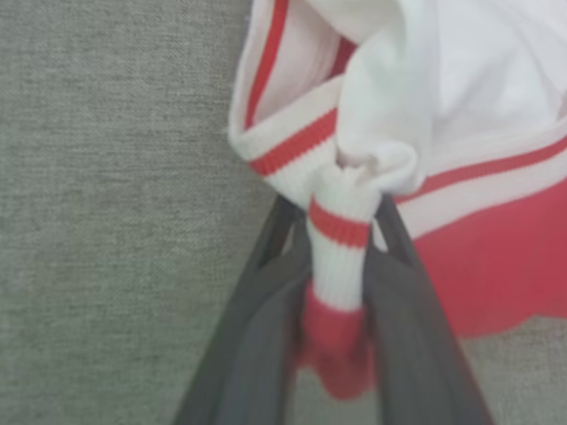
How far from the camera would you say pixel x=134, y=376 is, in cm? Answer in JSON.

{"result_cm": 14.7}

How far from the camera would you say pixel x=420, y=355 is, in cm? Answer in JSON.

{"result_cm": 6.5}

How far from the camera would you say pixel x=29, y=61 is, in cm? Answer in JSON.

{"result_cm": 15.2}

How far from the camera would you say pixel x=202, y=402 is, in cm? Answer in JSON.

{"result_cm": 6.3}

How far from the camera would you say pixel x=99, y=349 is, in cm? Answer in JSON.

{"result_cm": 14.6}

